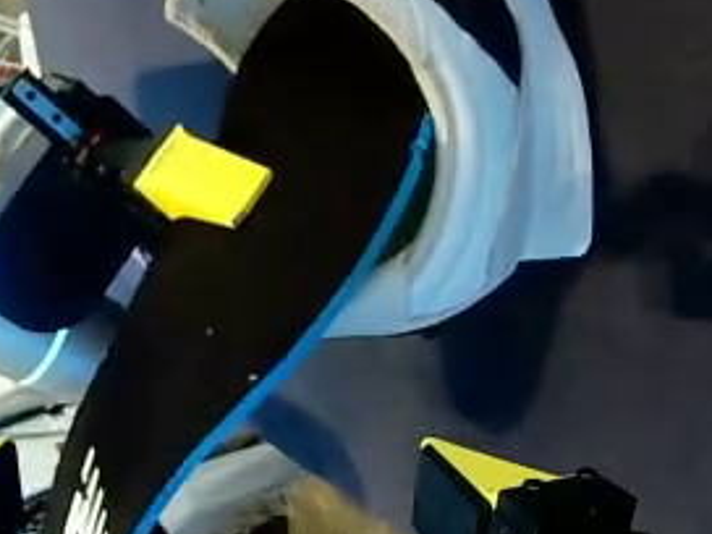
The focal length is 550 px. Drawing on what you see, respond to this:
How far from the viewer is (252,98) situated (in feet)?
0.58

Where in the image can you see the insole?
(249, 260)

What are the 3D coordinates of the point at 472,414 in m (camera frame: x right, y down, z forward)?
(0.067, 0.080, 0.293)

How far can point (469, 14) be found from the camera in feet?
0.47

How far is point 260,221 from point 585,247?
12.9 cm

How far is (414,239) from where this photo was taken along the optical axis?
159 millimetres

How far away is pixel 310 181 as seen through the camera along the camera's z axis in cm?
14.9

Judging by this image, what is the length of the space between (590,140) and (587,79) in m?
0.02

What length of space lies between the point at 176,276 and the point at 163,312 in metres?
0.01

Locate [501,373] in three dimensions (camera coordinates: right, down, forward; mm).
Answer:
(75, 53, 269)

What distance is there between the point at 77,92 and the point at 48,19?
23.92 inches

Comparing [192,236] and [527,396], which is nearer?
[192,236]

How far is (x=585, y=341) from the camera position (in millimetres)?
227

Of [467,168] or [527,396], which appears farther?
[527,396]

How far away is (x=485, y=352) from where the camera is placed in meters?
0.27

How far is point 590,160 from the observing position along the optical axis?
0.630 ft

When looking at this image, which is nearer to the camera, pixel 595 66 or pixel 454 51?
pixel 454 51

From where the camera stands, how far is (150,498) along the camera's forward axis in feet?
0.41
